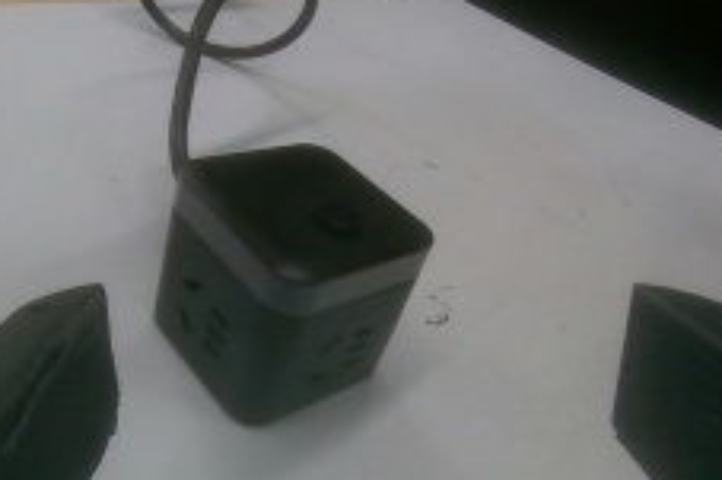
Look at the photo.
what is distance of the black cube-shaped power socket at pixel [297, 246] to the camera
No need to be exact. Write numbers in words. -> Eighteen centimetres.
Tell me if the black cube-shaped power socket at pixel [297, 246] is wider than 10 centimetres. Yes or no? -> No.
